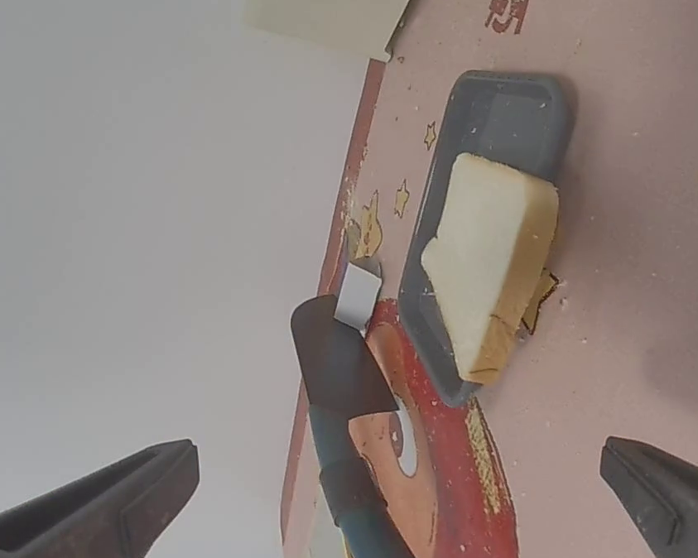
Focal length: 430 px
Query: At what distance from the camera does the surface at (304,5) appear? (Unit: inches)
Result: 14.2 in
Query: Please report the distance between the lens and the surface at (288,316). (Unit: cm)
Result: 69.8 cm
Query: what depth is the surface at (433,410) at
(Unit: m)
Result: 0.249 m
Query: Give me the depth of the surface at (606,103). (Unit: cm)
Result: 13.1 cm
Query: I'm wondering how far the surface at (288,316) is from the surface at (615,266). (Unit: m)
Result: 0.604 m
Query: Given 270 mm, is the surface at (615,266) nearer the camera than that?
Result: Yep
